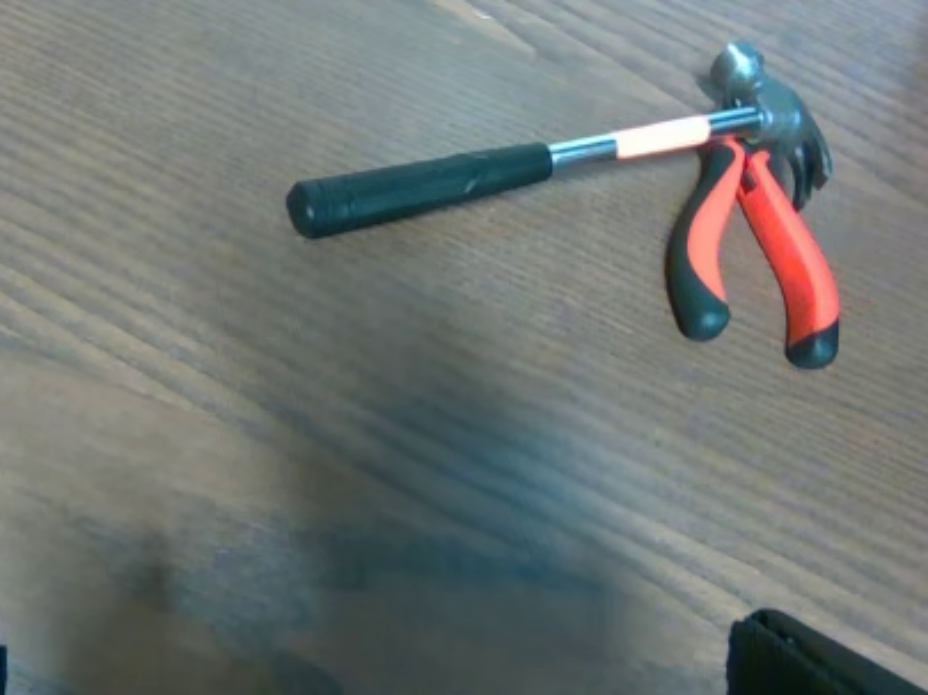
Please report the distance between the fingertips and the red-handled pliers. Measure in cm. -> roughly 22.1 centimeters
